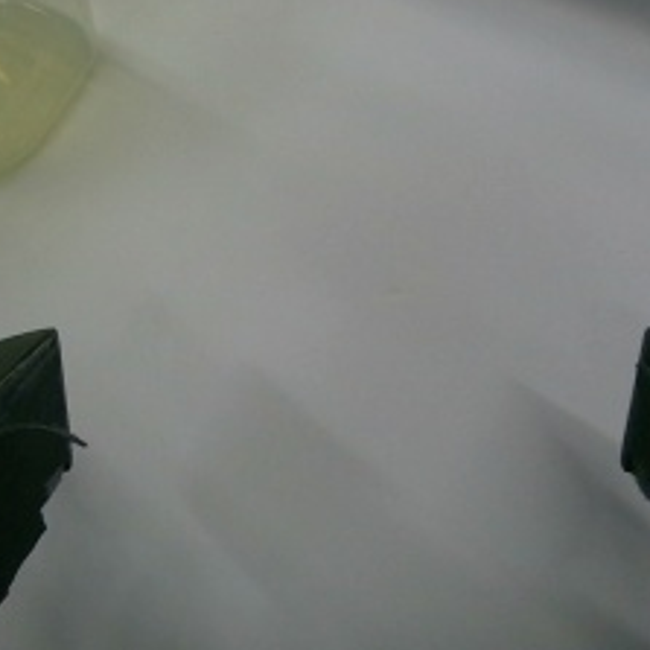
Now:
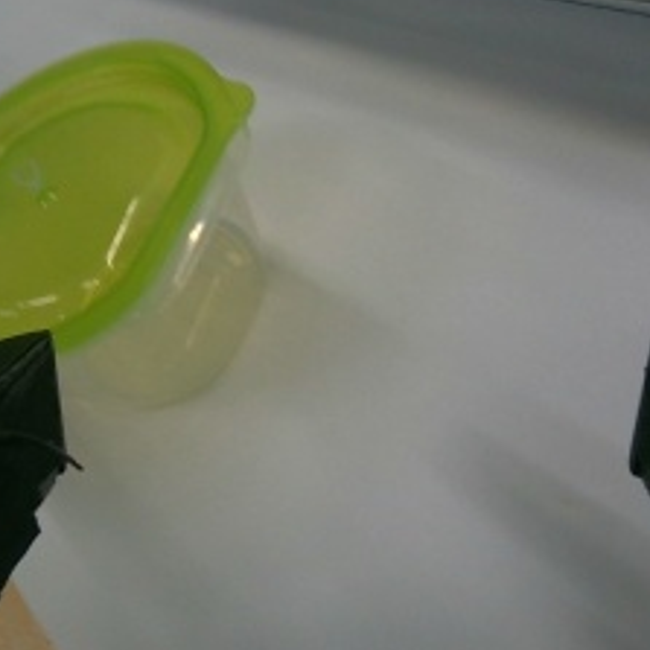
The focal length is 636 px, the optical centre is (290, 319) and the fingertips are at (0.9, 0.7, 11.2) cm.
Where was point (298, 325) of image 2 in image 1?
[127, 119]
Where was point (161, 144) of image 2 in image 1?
out of view
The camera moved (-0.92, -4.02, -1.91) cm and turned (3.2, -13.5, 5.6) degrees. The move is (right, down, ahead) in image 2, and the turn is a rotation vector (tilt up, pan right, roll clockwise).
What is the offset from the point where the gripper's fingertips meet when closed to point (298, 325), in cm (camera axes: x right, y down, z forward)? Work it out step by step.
Same point in image 1: (127, 119)
Lens distortion: small
Without the rotation = (127, 119) rotated by (-3.2, 13.5, -5.6) degrees = (265, 172)
Disparity in y = 172 - 325 = -153 px
Pixels from centre = 172 - 319 = -147 px
Depth = (focal length * move down - pixels from centre * move ahead) / disparity = (636 * (-4.02) - (-147) * (-1.91)) / (-153) = (-2556.72 - 280.77) / (-153) = -2837.49 / (-153) = 18.5 cm
Right of the camera = (x - centre x) * depth / focal length = (298 - 290) * 18.5 / 636 = 0.2 cm
Down from the camera = (y - centre y) * depth / focal length = (325 - 319) * 18.5 / 636 = 0.2 cm
Offset = (right, down, depth) - fingertips = (0.2, 0.2, 18.5) - (0.9, 0.7, 11.2) = (-0.7, -0.5, 7.3) cm
Between the fingers? no
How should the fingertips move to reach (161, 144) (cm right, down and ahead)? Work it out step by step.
Same point in image 1: out of view, so can't triangulate
Estimated depth: about 16.9 cm
Right of the camera = (x - centre x) * depth / focal length = (161 - 290) * 16.9 / 636 = -3.4 cm
Down from the camera = (y - centre y) * depth / focal length = (144 - 319) * 16.9 / 636 = -4.7 cm
Offset = (right, down, depth) - fingertips = (-3.4, -4.7, 16.9) - (0.9, 0.7, 11.2) = (-4.3, -5.4, 5.7) cm
Between the fingers? no
